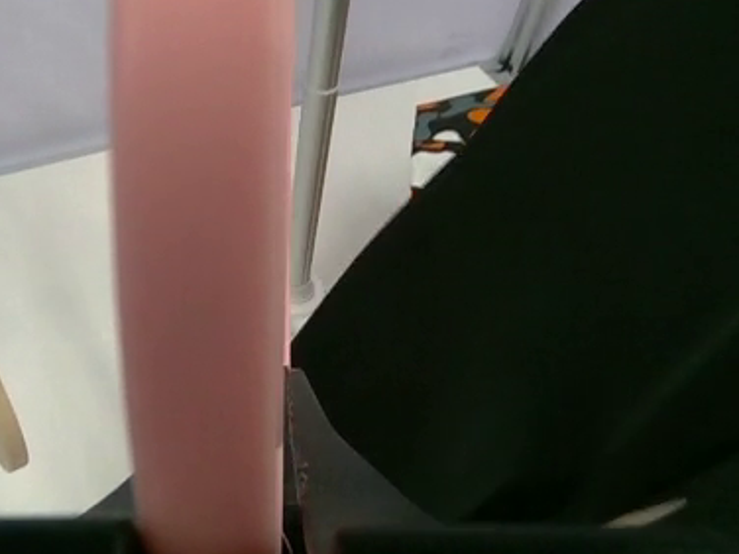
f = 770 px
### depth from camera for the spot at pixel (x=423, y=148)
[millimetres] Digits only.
574

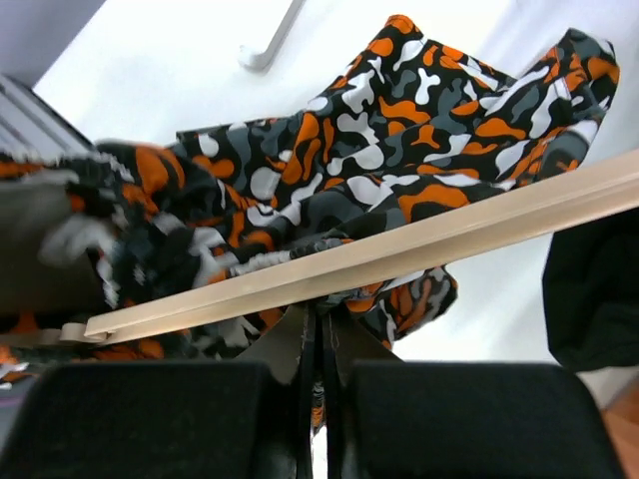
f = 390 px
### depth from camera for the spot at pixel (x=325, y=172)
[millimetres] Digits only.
414

